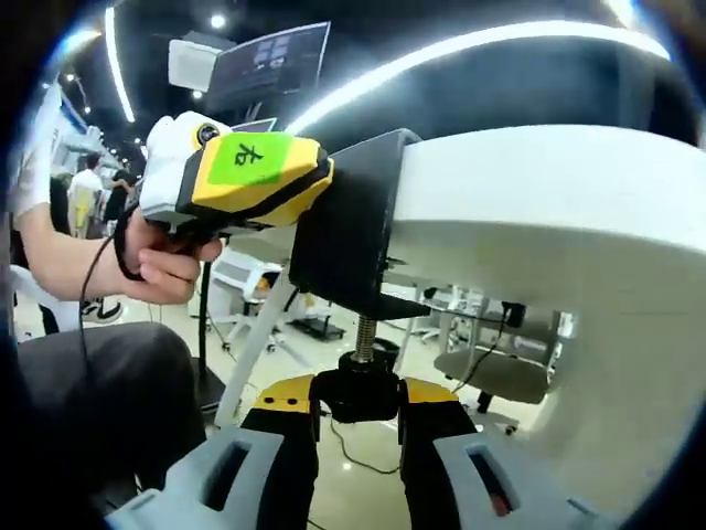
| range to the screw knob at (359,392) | 3.4 in |
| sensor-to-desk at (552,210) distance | 1.2 in |
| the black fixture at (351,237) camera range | 2.7 in |
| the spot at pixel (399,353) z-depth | 48.6 in |
